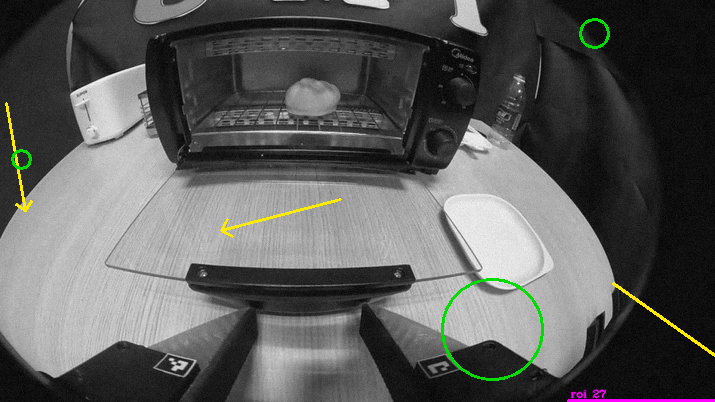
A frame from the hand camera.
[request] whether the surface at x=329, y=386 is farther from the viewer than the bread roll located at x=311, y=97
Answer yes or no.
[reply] No
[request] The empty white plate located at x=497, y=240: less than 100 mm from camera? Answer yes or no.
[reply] No
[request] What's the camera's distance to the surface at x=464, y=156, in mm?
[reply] 384 mm
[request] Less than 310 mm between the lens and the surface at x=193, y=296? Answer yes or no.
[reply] Yes
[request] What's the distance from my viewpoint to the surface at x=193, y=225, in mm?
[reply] 179 mm
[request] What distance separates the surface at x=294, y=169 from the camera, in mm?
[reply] 267 mm
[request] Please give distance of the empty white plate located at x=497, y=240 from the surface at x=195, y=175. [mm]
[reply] 358 mm
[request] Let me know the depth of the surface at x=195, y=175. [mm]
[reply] 230 mm
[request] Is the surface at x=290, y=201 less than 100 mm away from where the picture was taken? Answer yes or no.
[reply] No
